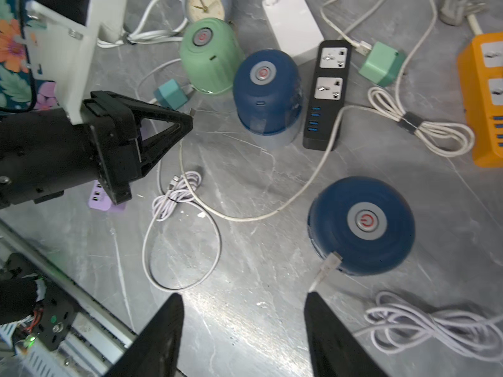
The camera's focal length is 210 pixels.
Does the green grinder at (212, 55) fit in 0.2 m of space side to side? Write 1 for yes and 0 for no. 1
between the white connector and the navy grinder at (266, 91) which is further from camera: The navy grinder is farther.
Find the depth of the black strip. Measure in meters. 0.301 m or so.
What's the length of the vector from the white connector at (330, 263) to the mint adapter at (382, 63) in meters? Roughly 0.272 m in a straight line.
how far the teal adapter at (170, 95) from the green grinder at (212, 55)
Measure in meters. 0.136 m
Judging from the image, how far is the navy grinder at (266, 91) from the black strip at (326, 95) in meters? Just about 0.119 m.
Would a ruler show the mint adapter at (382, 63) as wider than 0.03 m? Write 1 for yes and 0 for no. 1
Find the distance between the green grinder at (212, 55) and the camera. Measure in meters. About 0.269 m.
